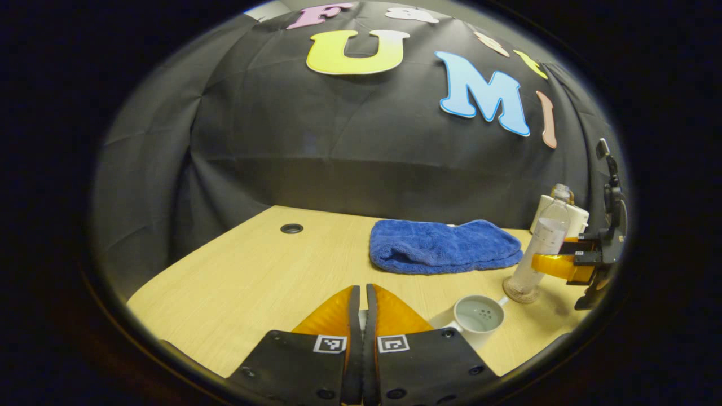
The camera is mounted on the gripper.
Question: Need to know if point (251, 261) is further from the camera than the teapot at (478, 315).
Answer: yep

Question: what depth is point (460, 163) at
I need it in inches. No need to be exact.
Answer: About 19 inches from the camera.

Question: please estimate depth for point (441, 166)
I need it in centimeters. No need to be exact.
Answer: Close to 48 centimeters.

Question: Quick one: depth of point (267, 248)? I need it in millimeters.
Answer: It's about 320 millimeters away.

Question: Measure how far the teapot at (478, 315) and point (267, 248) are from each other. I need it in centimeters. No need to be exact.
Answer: Roughly 38 centimeters.

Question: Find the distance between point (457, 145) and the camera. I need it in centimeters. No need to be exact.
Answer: 45 centimeters, roughly.

